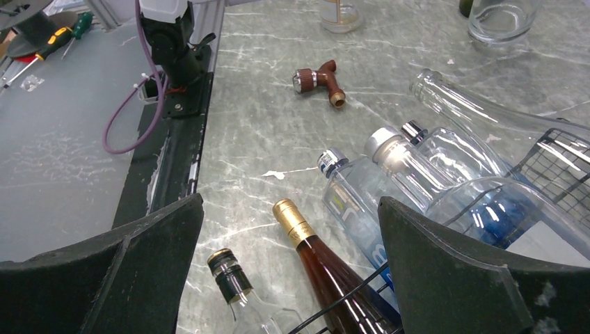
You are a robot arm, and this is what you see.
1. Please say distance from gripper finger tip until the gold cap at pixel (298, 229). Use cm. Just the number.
20.0
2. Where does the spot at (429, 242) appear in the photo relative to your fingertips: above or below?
below
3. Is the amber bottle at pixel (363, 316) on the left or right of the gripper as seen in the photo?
right
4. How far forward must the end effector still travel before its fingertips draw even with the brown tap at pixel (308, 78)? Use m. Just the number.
0.354
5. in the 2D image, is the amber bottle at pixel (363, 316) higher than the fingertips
no
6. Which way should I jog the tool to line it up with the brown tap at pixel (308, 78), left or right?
right
